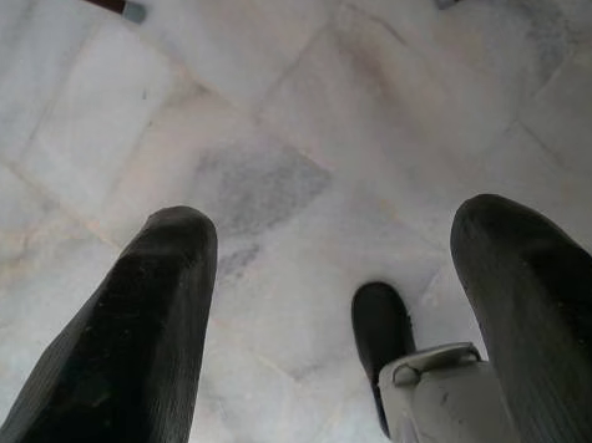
Input: Would the point at (536, 0) be more than 30 cm from the camera in this shot?
Output: yes
Input: How much further from the lens than the point at (201, 234) is the point at (33, 90)?
Output: 64.7 cm
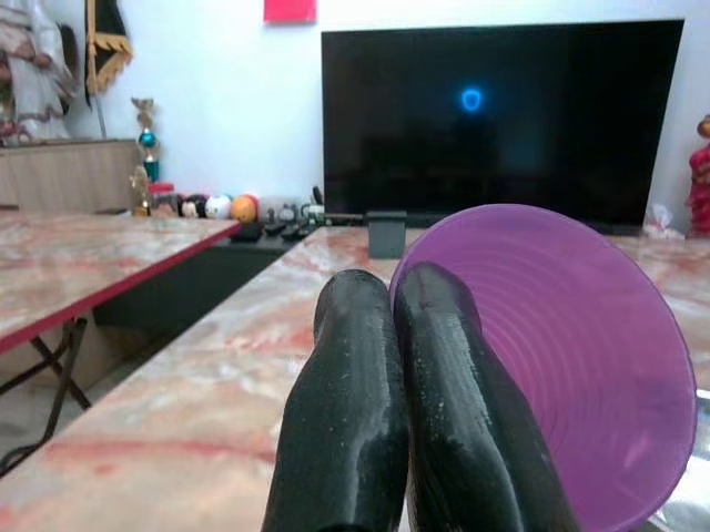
Input: Would the point at (621, 449) be more than 7 cm from the camera in this shot?
Output: yes
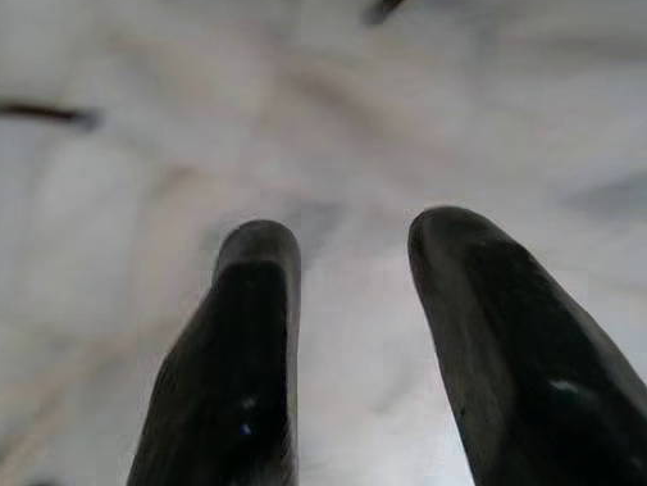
Input: Would the point at (55, 198) be more than 30 cm from the camera in this shot?
Output: yes
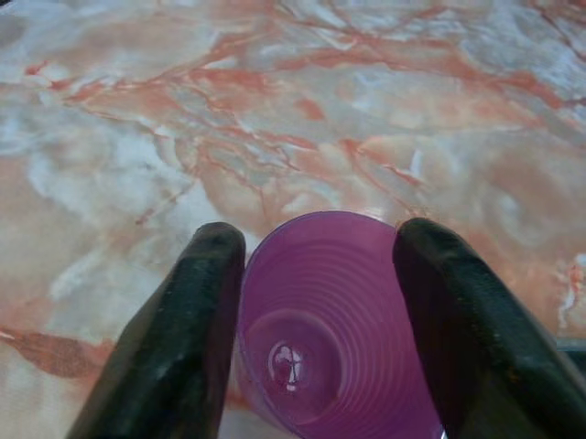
Input: Would the point at (160, 244) be more than 30 cm from the camera in this shot?
Output: no
